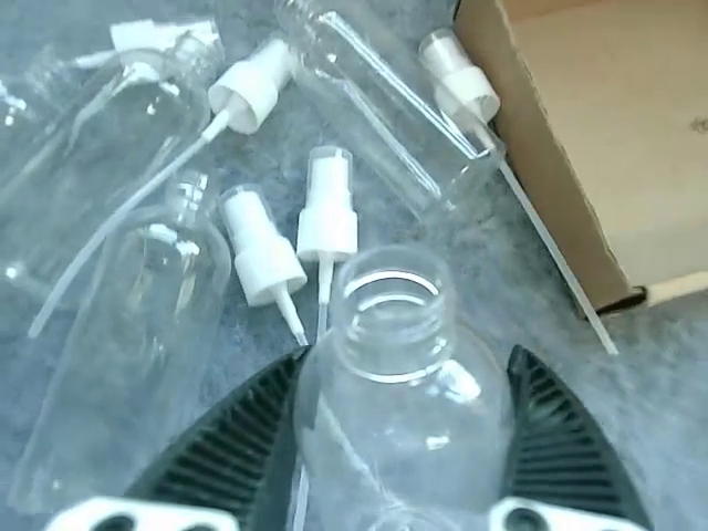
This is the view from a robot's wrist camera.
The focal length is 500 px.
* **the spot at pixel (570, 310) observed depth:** 19.5 cm.
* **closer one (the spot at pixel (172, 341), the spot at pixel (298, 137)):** The spot at pixel (172, 341).
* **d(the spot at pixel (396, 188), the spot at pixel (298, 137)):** 4.7 cm.
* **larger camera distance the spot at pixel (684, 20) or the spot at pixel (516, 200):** The spot at pixel (684, 20).
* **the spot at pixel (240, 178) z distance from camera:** 20.4 cm.
